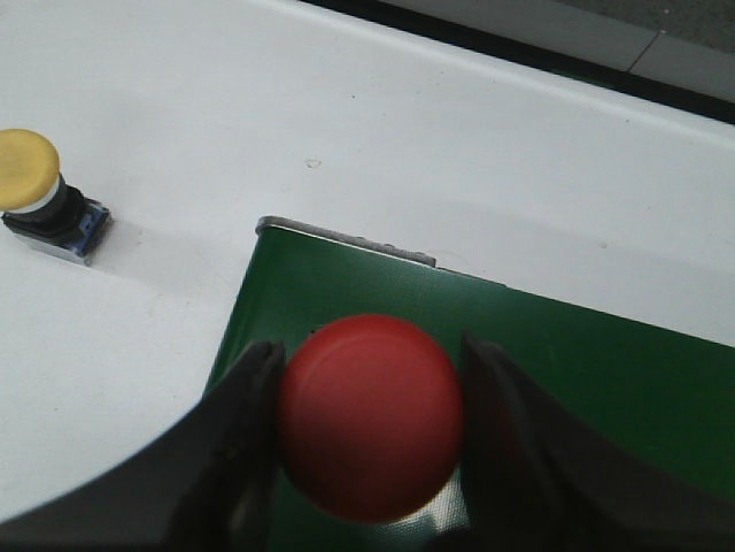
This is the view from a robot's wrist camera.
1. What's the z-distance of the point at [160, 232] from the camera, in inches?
The camera is 12.3 in from the point at [160, 232].
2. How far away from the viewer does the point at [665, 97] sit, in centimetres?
It's roughly 38.4 cm from the lens.
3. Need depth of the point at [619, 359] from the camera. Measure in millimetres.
Around 240 mm.
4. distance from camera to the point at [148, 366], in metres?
It's about 0.284 m away.
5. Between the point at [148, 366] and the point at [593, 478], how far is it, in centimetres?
The distance is about 25.6 cm.
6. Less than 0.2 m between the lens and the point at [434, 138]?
No
